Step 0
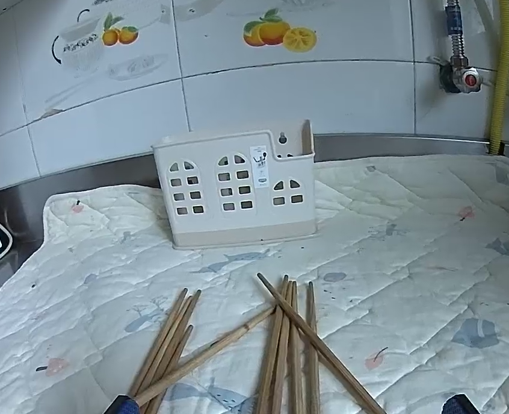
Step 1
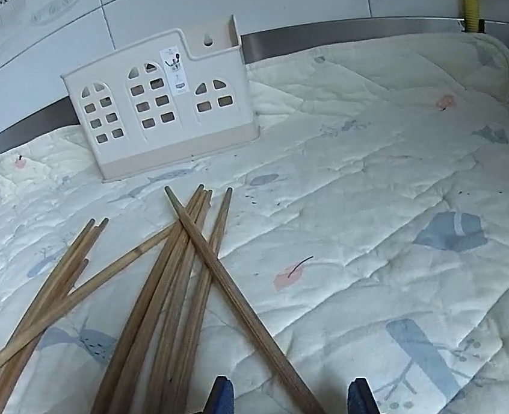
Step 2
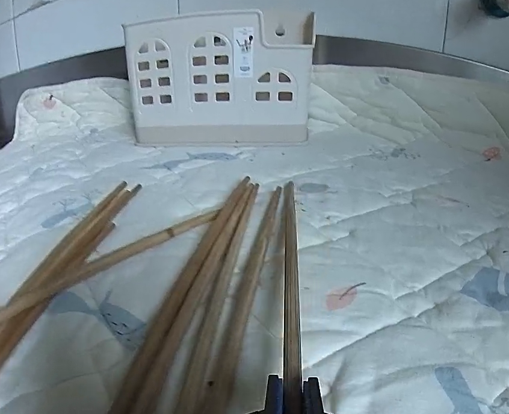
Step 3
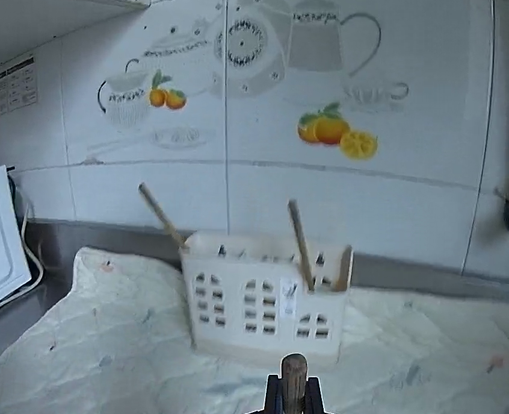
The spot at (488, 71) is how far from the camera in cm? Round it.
about 35 centimeters
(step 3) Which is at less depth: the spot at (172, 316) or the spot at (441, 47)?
the spot at (441, 47)
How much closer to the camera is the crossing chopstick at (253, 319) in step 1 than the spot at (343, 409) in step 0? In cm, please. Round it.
5 centimeters
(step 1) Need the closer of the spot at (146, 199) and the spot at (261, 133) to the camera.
the spot at (146, 199)
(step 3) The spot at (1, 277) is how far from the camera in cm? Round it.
about 59 centimeters
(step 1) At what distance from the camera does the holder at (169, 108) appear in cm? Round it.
about 38 centimeters
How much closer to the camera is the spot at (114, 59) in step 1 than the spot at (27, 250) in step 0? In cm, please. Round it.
30 centimeters
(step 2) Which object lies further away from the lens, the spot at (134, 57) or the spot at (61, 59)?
the spot at (61, 59)
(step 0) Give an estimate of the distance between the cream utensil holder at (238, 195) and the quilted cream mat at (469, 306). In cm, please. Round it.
about 29 centimeters
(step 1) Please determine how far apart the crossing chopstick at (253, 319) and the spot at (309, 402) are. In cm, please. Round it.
about 5 centimeters
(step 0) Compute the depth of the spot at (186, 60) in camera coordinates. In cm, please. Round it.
about 53 centimeters
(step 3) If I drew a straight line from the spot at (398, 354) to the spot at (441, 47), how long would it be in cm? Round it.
about 39 centimeters
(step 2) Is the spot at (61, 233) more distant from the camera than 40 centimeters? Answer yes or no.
no
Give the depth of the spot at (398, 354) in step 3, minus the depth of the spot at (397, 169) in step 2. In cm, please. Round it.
10 centimeters
